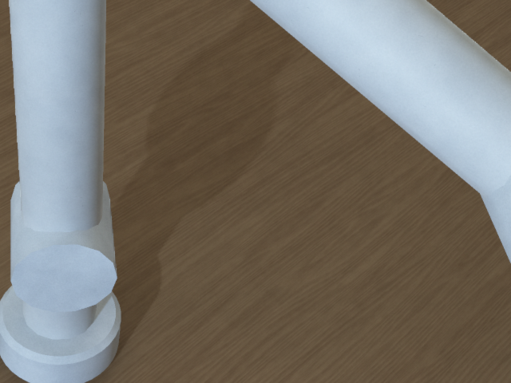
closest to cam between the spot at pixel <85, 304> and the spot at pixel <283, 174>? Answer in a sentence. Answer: The spot at pixel <85, 304> sits closer.
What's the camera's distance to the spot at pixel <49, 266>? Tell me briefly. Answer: 0.650m, roughly.
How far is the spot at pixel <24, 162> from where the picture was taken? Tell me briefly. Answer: Looks like 0.617m.
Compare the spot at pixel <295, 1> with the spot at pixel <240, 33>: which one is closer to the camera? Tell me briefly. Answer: the spot at pixel <295, 1>
